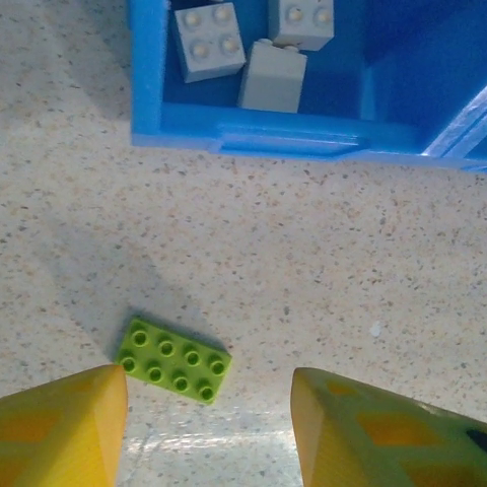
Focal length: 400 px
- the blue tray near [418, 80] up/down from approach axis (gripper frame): Up: 57 mm.
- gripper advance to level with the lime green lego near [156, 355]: 102 mm.
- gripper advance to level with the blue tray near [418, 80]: 134 mm.
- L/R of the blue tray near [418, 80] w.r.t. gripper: Right.
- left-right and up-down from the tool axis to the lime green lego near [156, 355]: Left: 29 mm / down: 86 mm.
